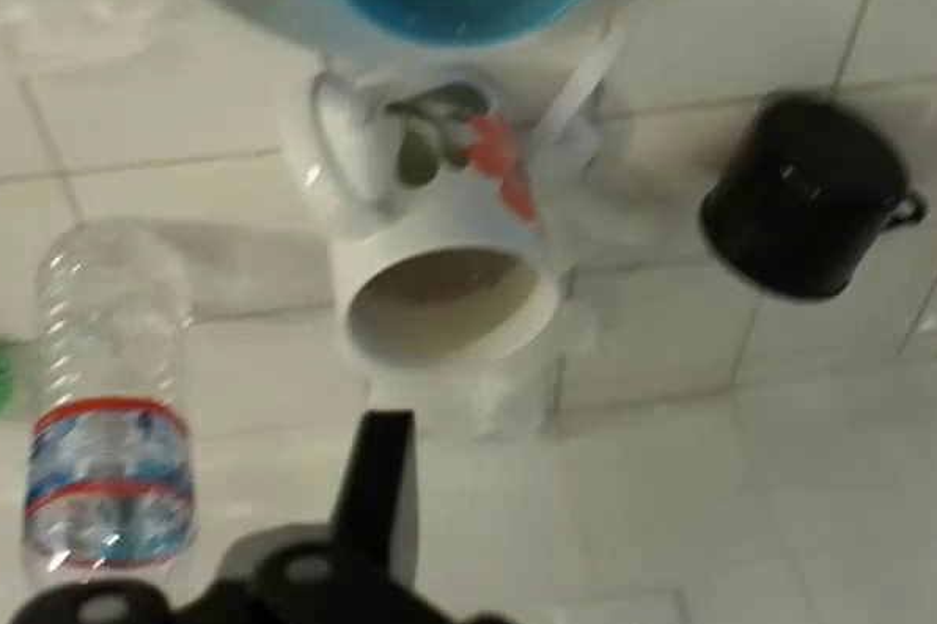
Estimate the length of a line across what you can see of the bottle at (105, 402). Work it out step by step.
Actual span ≈ 5.1 cm
Edges: (40, 402), (180, 402)
Span in the image = 180 - 40 = 140 px
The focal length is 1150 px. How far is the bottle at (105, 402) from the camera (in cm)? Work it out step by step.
Depth = focal length × actual span / span in the image = 1150 × 5.1 / 140 = 41.9 cm
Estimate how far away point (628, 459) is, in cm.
65.7
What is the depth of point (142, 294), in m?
0.49
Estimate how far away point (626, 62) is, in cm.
46.6
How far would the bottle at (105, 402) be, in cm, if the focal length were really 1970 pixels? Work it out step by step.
Depth = focal length × actual span / span in the image = 1970 × 5.1 / 140 = 71.8 cm
